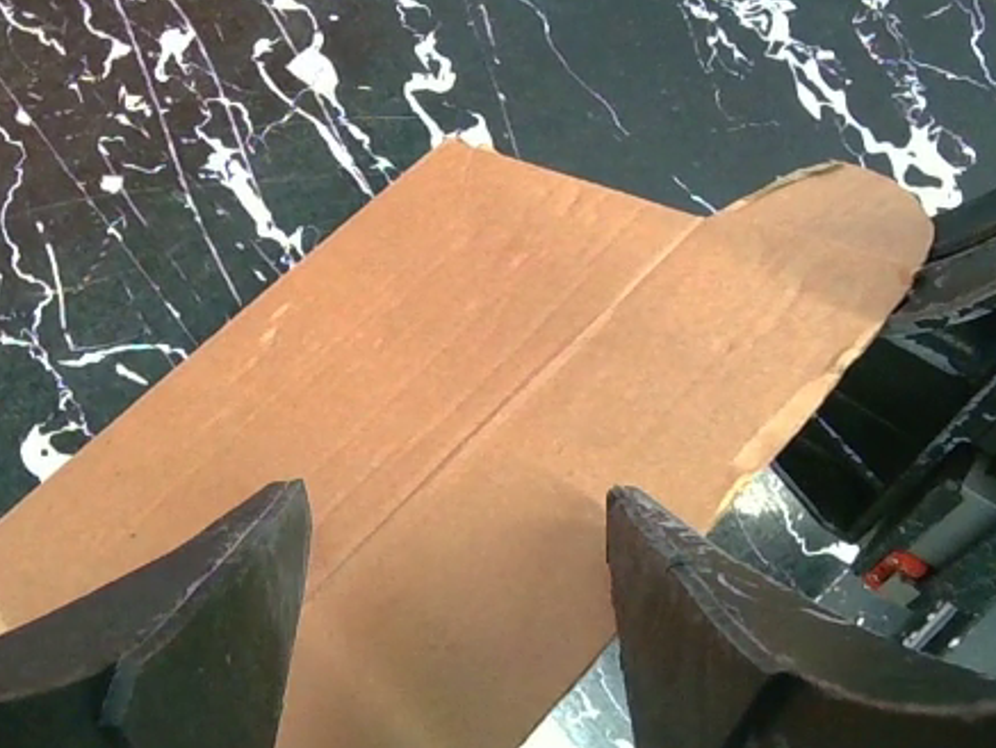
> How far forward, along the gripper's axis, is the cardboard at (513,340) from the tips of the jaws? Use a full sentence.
Moving straight along its axis, the tool tip reaches the level of the cardboard at (513,340) after 2.1 inches.
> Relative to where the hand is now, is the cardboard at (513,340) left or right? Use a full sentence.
To line up with the cardboard at (513,340), the gripper must shift right.
